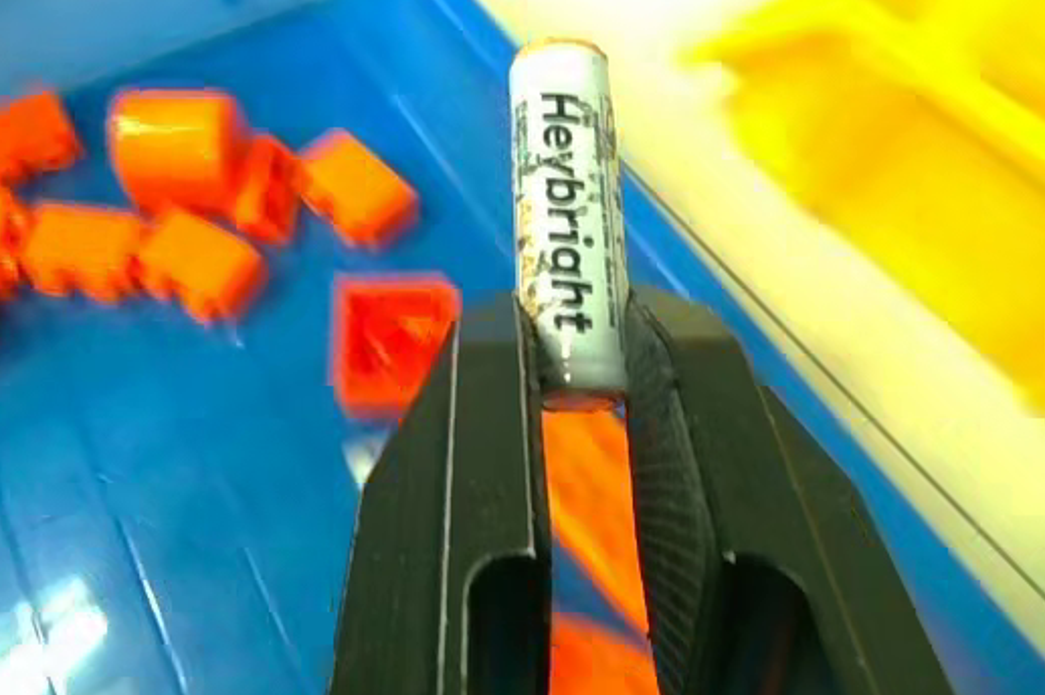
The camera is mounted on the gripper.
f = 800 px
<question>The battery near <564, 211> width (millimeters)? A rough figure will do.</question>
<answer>~14 millimetres</answer>
